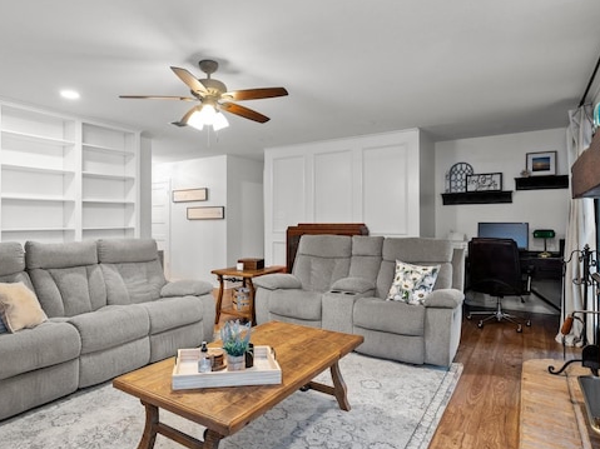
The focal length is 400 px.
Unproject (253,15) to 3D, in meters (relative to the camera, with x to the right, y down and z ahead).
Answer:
(-0.28, -1.22, 2.31)

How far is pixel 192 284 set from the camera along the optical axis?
146 inches

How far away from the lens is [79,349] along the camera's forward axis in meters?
2.57

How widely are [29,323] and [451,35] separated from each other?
336cm

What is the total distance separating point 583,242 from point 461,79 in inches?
78.9

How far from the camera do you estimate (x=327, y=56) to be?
2950 mm

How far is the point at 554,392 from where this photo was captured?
238 centimetres

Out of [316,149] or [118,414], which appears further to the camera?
[316,149]

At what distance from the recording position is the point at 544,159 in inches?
215

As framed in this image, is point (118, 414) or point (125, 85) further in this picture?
point (125, 85)

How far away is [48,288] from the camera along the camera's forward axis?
3019mm

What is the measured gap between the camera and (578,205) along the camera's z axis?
4.11m

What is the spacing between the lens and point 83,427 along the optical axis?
2192 millimetres

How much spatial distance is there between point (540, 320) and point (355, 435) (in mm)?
3843

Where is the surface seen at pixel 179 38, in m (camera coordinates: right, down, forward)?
(-0.79, -1.21, 2.52)

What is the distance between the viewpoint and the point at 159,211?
7558 mm

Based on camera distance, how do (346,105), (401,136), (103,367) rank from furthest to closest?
(401,136) → (346,105) → (103,367)

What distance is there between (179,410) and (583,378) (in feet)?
7.09

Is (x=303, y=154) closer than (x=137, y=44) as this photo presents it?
No

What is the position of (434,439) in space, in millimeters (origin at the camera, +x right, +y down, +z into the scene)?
(732, 1191, 2249)

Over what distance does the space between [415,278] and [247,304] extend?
216 cm

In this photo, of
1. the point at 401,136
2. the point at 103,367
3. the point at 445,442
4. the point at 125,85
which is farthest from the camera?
the point at 401,136

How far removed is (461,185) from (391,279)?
258 cm
